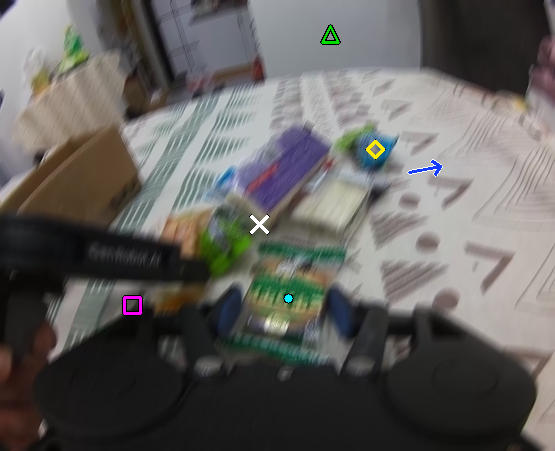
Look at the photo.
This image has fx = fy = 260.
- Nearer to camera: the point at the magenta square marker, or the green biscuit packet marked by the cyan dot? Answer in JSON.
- {"result": "green biscuit packet marked by the cyan dot"}
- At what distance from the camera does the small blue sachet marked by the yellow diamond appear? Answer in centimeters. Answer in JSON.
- {"result_cm": 22.5}
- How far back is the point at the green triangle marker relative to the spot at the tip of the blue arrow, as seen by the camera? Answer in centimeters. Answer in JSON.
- {"result_cm": 86.0}
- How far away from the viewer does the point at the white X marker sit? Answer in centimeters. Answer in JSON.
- {"result_cm": 18.4}
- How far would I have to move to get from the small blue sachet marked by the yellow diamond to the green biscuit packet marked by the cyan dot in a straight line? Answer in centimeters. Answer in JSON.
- {"result_cm": 16.7}
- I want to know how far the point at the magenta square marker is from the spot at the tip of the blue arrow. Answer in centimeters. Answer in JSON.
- {"result_cm": 30.9}
